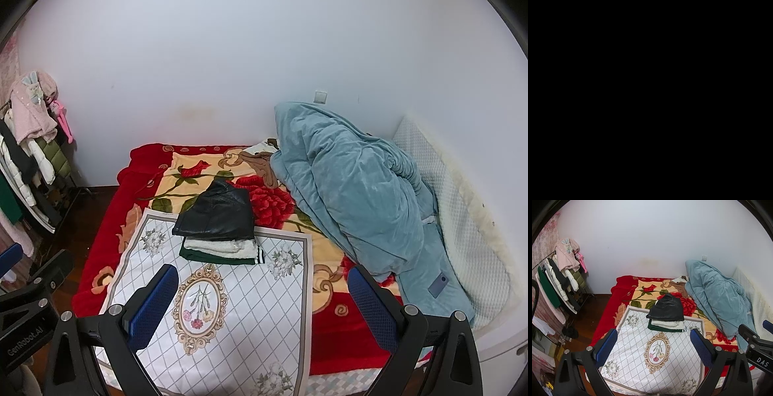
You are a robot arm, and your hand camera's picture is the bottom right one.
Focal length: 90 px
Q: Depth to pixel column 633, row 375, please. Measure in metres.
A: 0.520 m.
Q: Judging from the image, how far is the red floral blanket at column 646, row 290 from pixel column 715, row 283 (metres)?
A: 0.785 m.
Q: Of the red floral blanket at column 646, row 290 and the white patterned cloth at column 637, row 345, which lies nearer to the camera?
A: The white patterned cloth.
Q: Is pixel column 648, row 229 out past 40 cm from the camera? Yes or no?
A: Yes.
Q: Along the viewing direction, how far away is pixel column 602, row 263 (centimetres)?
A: 125.1 cm.
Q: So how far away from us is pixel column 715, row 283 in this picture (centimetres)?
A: 72.8 cm.
